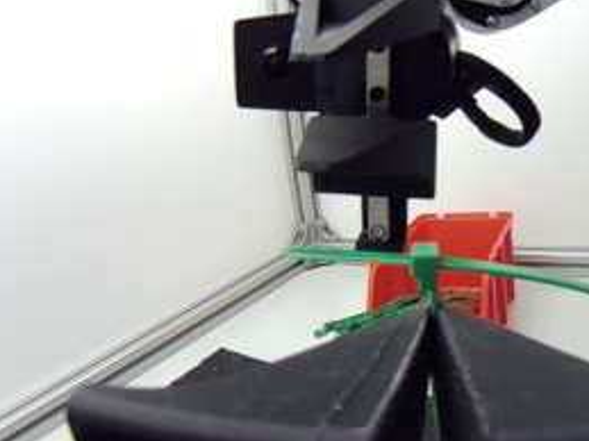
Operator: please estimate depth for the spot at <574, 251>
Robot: about 72.4 centimeters
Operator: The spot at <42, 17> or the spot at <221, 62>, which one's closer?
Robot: the spot at <42, 17>
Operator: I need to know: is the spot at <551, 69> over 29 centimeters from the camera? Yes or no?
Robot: yes
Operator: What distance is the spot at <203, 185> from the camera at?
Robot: about 84.3 centimeters
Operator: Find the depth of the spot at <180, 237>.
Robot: about 81.1 centimeters
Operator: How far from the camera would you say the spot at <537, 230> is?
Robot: about 76.9 centimeters
